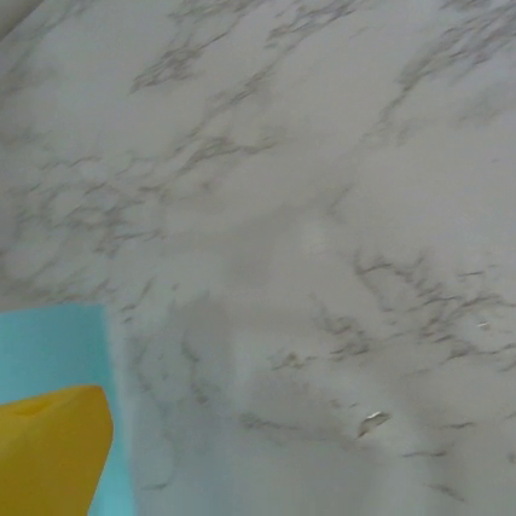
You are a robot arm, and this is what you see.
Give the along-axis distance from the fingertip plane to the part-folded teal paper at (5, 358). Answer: around 7.8 cm
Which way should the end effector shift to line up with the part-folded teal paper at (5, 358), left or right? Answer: left
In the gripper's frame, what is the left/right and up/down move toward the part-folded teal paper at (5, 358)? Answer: 13.0 cm left and 5.3 cm down
